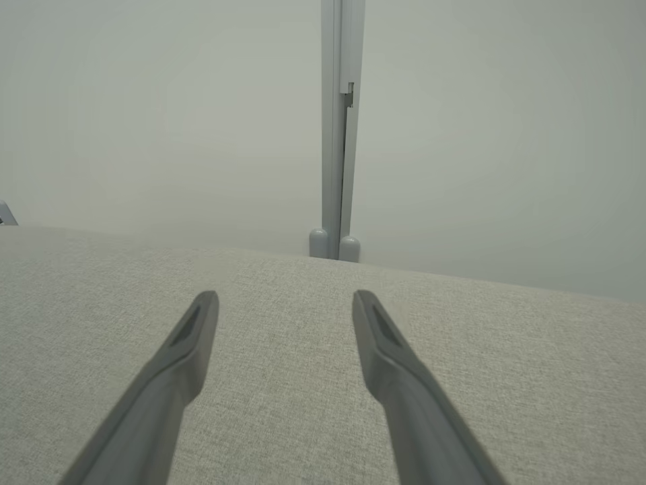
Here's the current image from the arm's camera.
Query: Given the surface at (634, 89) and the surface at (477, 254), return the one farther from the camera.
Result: the surface at (477, 254)
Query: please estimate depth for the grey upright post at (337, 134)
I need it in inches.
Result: approx. 23.5 inches
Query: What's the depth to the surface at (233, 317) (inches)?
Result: approx. 10.5 inches
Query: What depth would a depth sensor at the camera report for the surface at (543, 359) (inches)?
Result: approx. 9.7 inches
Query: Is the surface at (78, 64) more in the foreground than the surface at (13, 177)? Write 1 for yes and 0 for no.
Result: 1
